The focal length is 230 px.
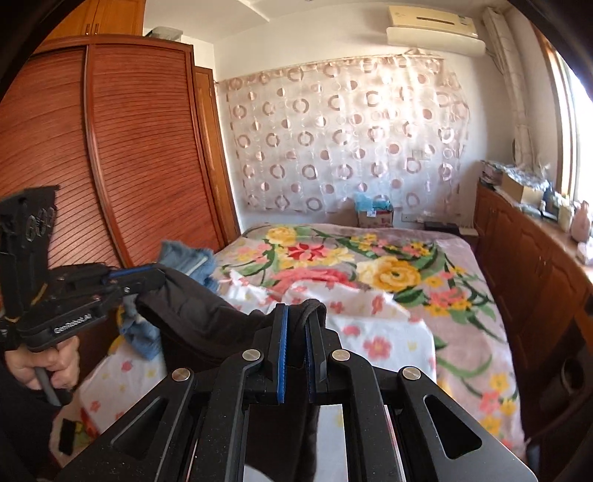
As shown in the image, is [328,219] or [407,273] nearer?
[407,273]

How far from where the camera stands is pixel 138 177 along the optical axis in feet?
2.801

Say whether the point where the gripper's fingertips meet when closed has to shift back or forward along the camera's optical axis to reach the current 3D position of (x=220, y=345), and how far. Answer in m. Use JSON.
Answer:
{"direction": "forward", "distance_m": 0.023}

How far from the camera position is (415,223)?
1.846 metres

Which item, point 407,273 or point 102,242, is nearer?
point 102,242

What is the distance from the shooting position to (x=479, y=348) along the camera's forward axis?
59.8cm

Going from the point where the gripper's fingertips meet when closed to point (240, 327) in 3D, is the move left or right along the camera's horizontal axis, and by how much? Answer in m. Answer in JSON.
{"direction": "left", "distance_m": 0.041}

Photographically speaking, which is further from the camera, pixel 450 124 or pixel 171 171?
pixel 450 124

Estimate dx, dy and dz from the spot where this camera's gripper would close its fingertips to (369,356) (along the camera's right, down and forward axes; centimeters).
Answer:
(15.2, 17.0, 29.5)

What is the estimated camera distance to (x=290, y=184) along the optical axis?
6.931ft

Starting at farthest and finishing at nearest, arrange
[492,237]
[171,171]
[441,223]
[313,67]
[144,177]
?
[441,223], [313,67], [492,237], [171,171], [144,177]

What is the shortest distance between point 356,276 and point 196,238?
36.45 inches

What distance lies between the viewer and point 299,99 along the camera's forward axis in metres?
1.680

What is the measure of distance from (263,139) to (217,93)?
0.764 m

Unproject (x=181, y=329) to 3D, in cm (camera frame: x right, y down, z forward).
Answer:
(-9.2, 6.0, 16.4)

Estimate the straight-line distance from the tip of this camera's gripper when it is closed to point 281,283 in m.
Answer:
1.008

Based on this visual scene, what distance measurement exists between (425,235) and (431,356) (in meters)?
1.279

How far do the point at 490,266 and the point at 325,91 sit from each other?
1928 millimetres

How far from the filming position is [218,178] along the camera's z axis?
2104mm

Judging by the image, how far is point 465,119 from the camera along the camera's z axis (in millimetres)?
1265

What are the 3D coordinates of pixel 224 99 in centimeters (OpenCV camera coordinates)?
(-70.4, -155.4, 185.2)

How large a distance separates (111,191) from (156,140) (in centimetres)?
36.7

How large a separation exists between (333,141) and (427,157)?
821 millimetres

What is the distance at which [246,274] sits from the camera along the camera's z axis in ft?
4.033

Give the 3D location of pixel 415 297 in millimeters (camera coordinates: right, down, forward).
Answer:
(530, 188, 911)

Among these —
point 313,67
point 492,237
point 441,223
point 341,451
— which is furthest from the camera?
point 441,223

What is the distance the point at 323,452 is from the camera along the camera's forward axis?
265mm
